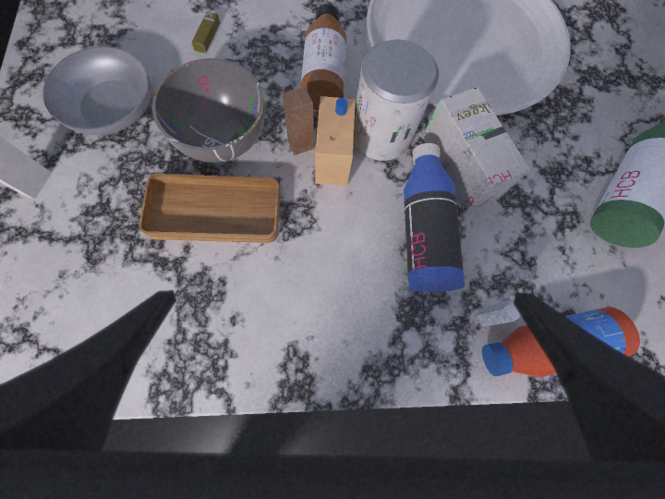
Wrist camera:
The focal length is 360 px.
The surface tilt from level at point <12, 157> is 90°.
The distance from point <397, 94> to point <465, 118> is 9.0 centimeters.
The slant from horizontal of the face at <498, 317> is 90°.
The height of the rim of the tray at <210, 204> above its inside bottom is 1.8 centimeters.
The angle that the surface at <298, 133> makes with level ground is 90°.
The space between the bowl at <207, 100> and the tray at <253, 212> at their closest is 1.4 centimeters.
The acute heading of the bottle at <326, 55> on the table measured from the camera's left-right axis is 87°.
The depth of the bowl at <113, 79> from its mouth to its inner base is 2.9 centimeters.
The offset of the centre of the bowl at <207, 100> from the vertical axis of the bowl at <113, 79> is 14.1 centimeters.
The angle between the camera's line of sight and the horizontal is 73°.
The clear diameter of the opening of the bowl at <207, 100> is 10.8 centimeters.
